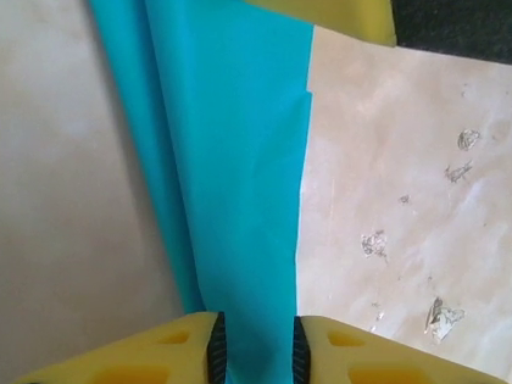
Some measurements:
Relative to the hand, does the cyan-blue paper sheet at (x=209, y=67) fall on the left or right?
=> Easy: left.
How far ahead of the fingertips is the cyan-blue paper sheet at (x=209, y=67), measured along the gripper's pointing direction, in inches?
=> The cyan-blue paper sheet at (x=209, y=67): 0.9 in.
